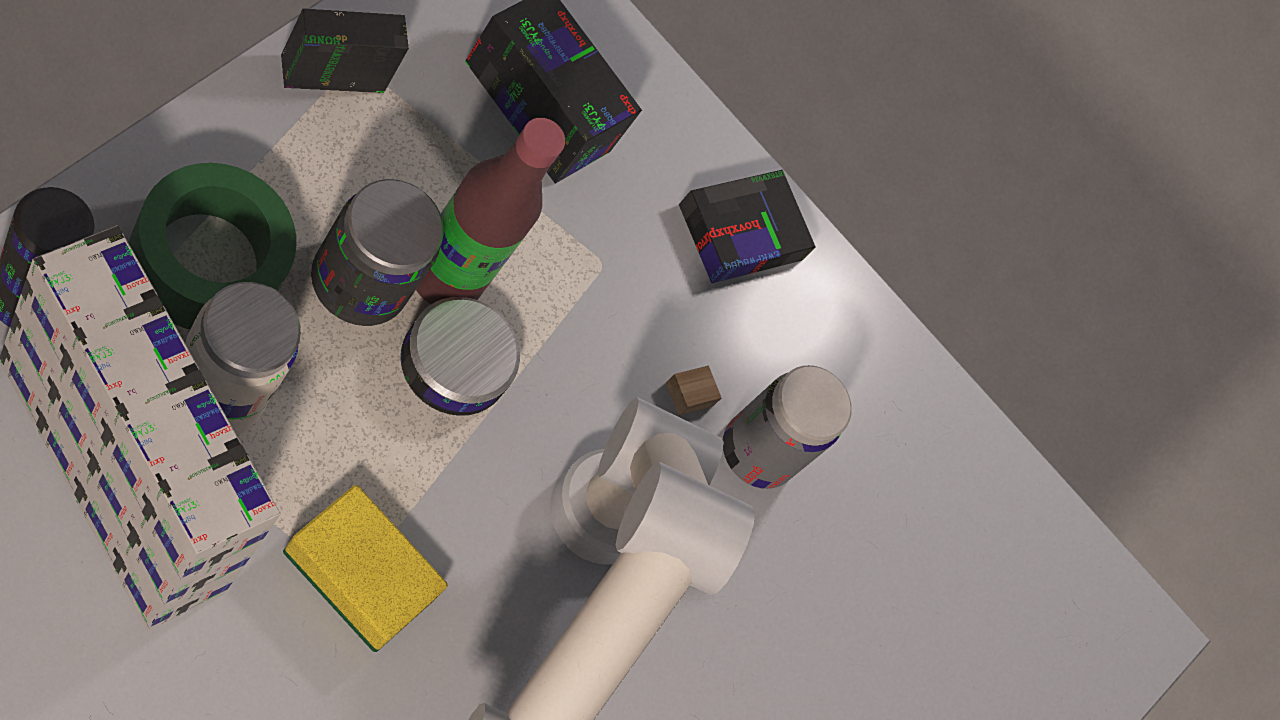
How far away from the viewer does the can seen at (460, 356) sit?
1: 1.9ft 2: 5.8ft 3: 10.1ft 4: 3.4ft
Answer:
2
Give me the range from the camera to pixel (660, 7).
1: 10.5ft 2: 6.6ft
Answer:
1
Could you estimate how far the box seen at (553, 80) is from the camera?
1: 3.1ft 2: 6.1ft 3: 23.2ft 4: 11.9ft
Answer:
2
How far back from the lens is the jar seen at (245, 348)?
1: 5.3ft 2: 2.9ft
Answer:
1
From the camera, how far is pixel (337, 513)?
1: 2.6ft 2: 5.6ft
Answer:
2
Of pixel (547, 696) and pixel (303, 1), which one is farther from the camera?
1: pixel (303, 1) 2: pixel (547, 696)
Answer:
1
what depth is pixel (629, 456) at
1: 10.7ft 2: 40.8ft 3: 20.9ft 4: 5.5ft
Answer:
4
